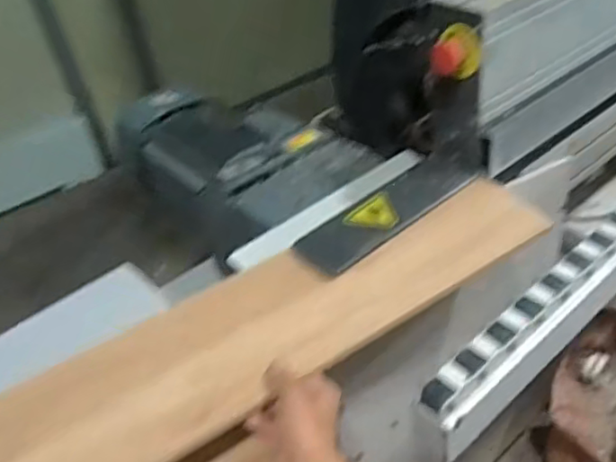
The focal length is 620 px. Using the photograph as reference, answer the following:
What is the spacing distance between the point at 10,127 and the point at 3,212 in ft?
1.079

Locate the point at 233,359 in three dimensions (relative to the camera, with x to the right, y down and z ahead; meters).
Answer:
(-0.074, 0.133, 0.654)

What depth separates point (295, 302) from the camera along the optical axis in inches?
27.47

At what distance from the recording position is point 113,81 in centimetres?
265.0

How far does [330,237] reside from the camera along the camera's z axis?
76.0cm

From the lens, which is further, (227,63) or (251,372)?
(227,63)

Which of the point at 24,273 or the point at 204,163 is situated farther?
the point at 24,273

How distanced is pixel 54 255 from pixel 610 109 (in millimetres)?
2058

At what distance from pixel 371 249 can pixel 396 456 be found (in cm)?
40.8

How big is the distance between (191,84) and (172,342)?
7.238 ft

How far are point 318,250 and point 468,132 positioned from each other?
0.796 feet

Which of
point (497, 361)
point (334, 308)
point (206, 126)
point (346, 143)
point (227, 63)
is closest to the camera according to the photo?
point (497, 361)

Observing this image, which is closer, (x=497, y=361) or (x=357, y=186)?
(x=497, y=361)

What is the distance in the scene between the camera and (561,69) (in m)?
0.831

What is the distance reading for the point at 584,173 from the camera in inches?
39.86

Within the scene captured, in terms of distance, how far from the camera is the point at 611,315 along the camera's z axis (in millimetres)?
1187

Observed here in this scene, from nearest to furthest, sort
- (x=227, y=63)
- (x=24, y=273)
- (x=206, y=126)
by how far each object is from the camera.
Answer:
(x=206, y=126)
(x=24, y=273)
(x=227, y=63)

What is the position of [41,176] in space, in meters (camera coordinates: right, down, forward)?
(-1.014, -0.210, 2.558)

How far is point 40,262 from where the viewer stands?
241.0cm

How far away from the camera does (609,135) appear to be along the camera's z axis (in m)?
1.012

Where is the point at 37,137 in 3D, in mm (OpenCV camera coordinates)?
(-1037, -362, 2576)

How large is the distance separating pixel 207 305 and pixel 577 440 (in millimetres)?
756

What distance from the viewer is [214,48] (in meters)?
2.646
